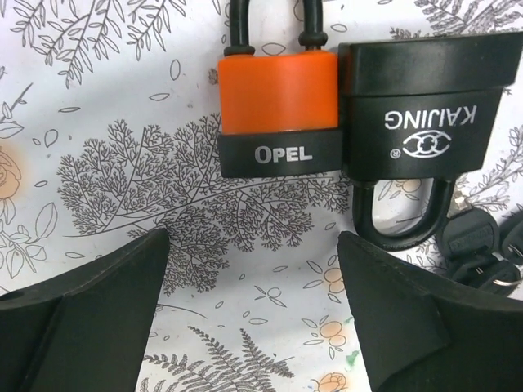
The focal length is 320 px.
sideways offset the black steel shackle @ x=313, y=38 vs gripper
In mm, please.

22 to the right

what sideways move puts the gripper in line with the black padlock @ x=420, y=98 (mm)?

56 to the right

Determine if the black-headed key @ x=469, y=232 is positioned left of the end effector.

No.

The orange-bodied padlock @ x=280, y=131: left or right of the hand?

right

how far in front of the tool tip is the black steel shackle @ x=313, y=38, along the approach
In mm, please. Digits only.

33

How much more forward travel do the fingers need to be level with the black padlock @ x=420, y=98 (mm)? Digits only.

12

